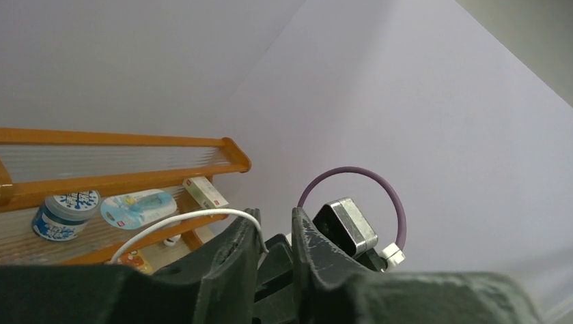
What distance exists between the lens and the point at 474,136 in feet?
2.366

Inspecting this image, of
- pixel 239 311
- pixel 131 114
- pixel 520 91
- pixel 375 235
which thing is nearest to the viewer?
pixel 239 311

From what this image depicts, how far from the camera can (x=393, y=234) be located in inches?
30.95

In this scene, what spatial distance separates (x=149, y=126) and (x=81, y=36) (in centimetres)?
29.6

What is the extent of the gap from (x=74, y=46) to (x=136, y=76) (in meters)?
0.131

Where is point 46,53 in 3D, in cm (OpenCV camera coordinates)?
(-34.2, -15.4, 41.9)

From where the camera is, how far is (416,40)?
744mm

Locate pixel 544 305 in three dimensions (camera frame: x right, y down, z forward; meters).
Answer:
(0.627, 0.348, 0.694)

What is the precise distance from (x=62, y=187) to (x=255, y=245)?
34.7 cm

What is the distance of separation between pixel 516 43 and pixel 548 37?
74mm

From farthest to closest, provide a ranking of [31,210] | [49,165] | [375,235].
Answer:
[31,210] > [49,165] > [375,235]

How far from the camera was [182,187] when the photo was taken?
2.399 ft

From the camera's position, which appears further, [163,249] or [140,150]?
[163,249]

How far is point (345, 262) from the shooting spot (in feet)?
0.241

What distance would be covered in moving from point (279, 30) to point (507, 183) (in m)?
0.711

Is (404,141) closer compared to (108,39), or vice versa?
(108,39)

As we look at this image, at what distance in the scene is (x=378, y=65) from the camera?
777mm

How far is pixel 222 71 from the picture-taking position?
30.46 inches

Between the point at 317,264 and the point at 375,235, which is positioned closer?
the point at 317,264

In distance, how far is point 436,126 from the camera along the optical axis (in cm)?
74.7

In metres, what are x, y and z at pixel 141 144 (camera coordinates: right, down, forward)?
(-0.252, -0.031, 0.511)

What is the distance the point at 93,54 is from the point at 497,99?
0.855 metres

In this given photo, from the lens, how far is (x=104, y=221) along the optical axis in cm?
51.1
